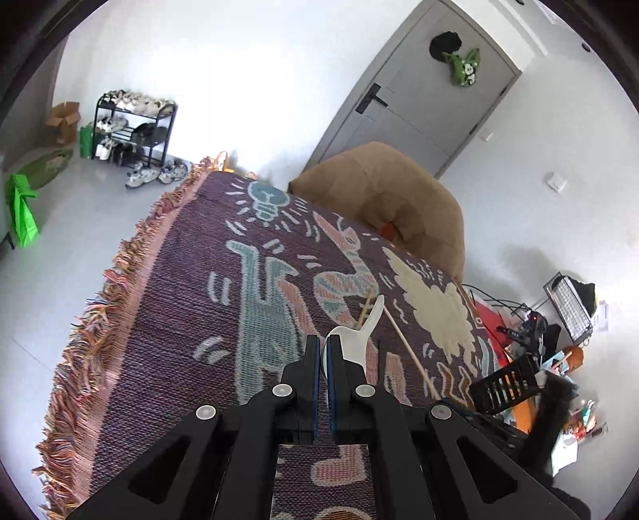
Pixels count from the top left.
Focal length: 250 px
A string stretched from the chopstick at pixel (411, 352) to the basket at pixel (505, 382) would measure 0.184 m.
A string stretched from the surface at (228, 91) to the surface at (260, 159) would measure 0.538 m.
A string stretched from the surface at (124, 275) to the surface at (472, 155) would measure 1.849 m.
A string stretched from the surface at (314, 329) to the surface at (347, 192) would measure 0.443 m.
